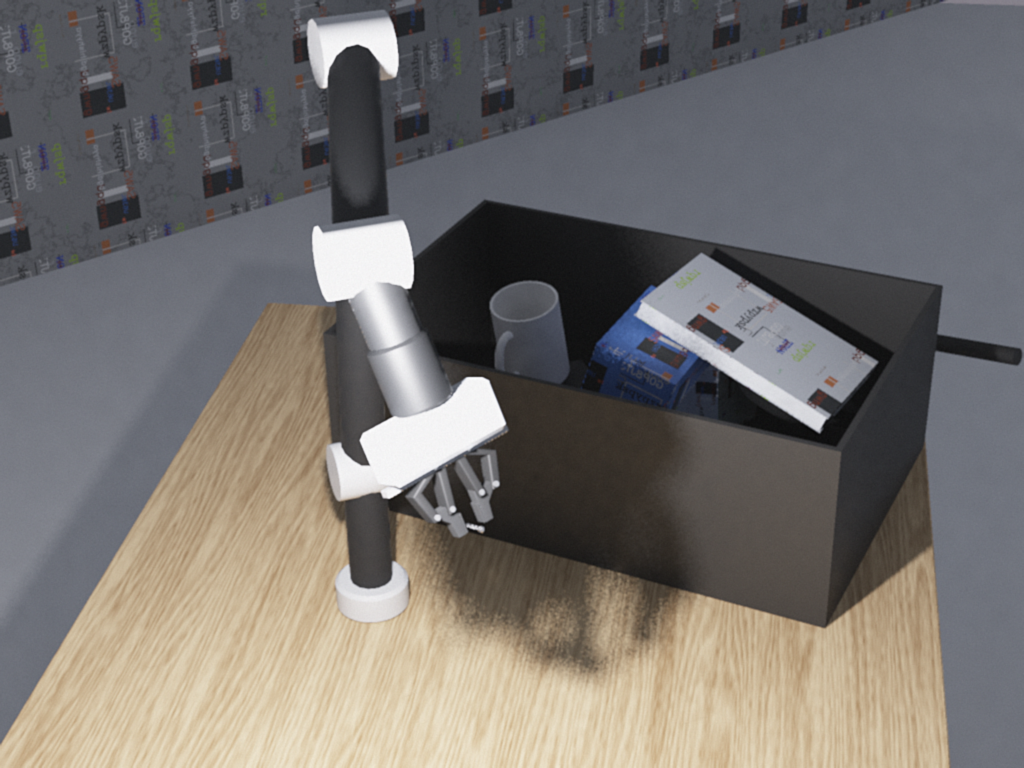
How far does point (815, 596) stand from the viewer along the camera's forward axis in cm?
185.0

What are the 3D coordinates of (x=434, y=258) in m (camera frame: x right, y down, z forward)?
(-0.096, -0.155, 2.185)

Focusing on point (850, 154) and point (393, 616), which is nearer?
point (393, 616)

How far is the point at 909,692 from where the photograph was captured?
1.773 m

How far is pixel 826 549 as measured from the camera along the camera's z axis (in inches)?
71.48

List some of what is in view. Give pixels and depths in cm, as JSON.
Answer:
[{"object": "mug", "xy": [529, 331], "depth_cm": 207.1}]

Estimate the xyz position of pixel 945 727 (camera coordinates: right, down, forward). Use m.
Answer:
(0.423, 0.335, 1.727)

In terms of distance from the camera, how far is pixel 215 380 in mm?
4113

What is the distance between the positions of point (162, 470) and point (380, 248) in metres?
2.524

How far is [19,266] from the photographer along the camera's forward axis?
4.565m

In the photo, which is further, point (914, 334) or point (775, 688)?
point (914, 334)

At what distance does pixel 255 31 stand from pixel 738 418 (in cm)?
291.3

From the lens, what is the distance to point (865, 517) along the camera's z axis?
1934 mm

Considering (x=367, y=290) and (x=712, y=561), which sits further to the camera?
(x=712, y=561)

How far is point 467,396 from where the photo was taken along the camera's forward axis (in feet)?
4.645

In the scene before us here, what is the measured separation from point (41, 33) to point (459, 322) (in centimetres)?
245.8

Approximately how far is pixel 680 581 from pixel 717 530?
0.088 meters

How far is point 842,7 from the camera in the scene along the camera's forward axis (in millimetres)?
6101
